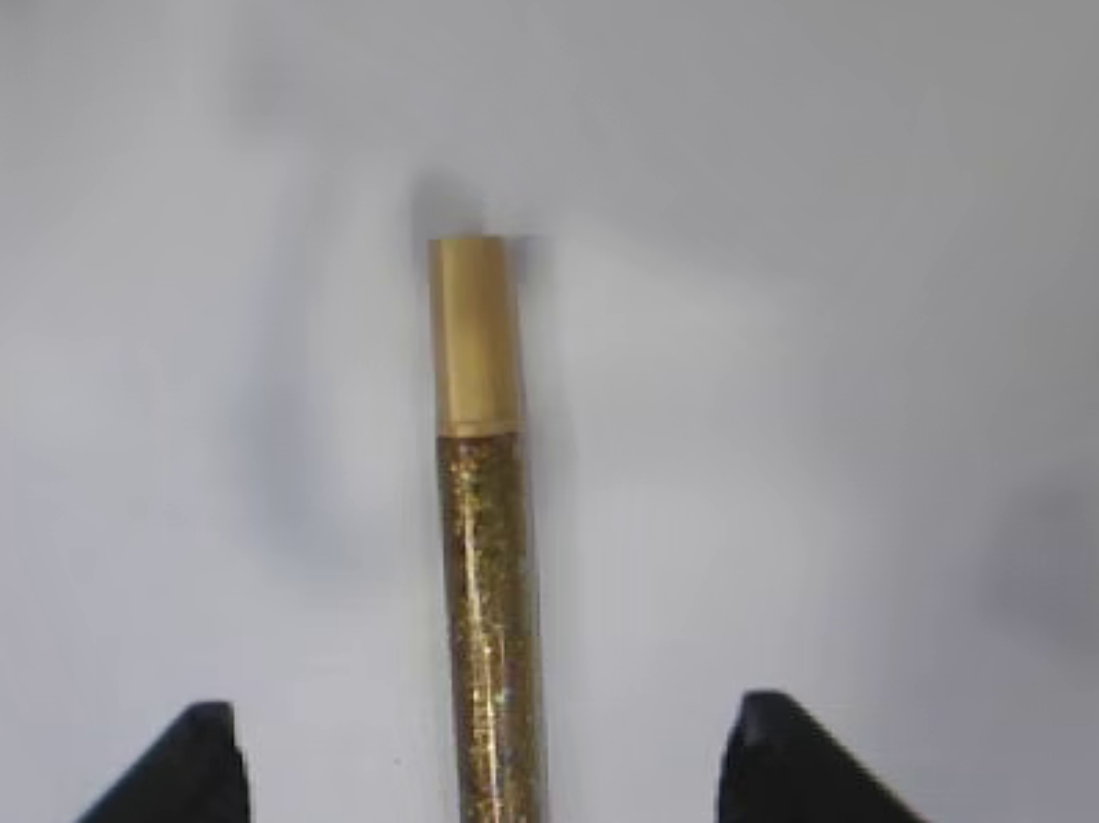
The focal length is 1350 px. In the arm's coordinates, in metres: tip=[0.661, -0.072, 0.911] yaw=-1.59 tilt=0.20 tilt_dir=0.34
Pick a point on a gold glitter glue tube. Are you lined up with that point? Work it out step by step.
Gold glitter glue tube: at (486, 510)
Spot straight below the gripper: (507, 466)
Error right in the image ≈ -0.004 m
Error up in the image ≈ -0.007 m
Image right, in the arm's axes = (cos(yaw), sin(yaw)) = (cos(-1.59), sin(-1.59)) = (-0.019, -1.000)
Image up, in the arm's axes = (-sin(yaw), cos(yaw)) = (1.000, -0.019)
Move = error right × image right + error up × image up = -0.004 × (-0.019, -1.000) + (-0.007) × (1.000, -0.019) = (-0.007, 0.004) m
Goal = tip + move = (0.661, -0.072) + (-0.007, 0.004) = (0.654, -0.068) m
Distance to move = √((-0.007)² + 0.004²) = 0.008 m
Lined up (within 0.02 m)? 0.008 < 0.02, so yes
